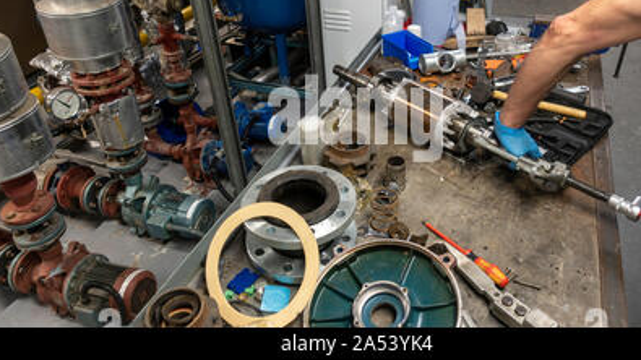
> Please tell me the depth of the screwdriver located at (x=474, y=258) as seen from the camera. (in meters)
1.131
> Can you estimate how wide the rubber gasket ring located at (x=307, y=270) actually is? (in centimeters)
24.3
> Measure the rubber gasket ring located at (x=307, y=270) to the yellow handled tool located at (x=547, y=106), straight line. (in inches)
33.4
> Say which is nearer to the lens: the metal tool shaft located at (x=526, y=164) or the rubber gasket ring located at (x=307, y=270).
rubber gasket ring
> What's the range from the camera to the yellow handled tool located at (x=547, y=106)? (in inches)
58.2
